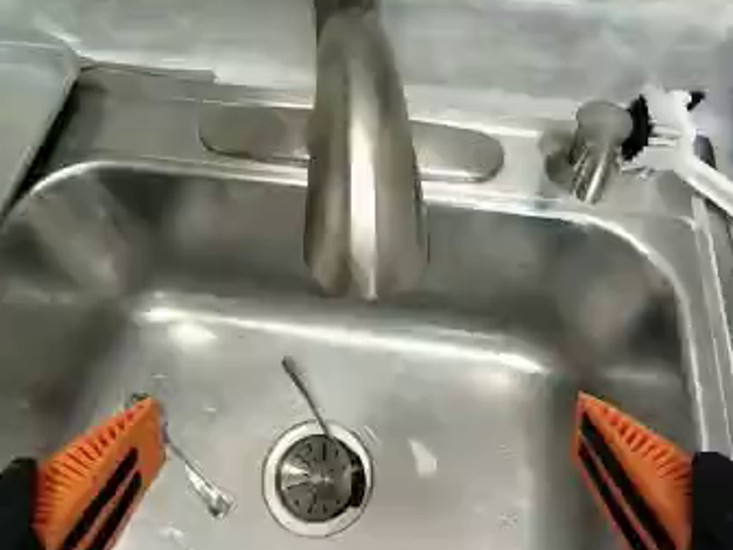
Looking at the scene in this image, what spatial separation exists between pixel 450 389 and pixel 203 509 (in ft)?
0.94

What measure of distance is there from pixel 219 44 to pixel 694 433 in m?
0.50

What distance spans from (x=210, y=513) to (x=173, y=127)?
0.38 meters

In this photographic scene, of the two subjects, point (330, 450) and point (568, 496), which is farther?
point (330, 450)

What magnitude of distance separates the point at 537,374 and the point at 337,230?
42.9 cm

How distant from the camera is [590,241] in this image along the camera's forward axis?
435 mm

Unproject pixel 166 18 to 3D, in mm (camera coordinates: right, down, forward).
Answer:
(-177, -226, 460)

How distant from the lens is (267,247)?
1.684 feet

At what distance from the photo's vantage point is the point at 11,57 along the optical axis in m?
0.47

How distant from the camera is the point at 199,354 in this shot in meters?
0.58

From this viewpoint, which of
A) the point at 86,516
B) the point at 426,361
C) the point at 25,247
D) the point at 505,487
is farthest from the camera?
the point at 426,361

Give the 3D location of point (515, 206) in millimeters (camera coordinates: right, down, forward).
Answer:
(122, -57, 430)

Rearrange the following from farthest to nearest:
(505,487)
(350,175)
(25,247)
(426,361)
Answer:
1. (426,361)
2. (505,487)
3. (25,247)
4. (350,175)

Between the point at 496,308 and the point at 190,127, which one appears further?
the point at 496,308

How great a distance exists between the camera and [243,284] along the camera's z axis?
0.57 m

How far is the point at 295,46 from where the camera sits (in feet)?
1.54

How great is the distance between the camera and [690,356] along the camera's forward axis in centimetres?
37.7

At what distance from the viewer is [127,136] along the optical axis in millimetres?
456

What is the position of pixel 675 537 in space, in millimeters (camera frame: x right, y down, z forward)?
(72, 61, 119)

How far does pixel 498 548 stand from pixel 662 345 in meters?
0.25

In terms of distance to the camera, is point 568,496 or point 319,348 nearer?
point 568,496

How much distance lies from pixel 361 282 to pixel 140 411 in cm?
8.8

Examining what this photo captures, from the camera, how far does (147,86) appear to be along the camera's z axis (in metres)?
0.48
